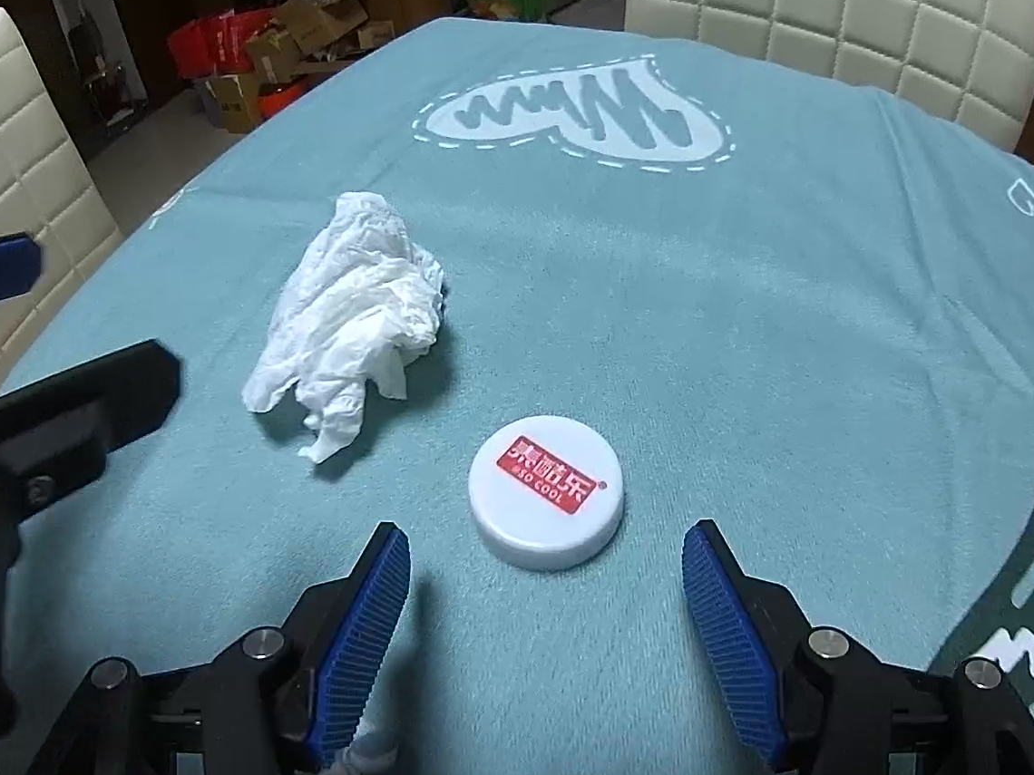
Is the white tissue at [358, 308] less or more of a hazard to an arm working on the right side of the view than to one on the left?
Less
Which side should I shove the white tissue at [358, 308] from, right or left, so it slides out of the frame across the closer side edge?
Right
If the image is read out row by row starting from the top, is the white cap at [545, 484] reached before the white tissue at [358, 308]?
No
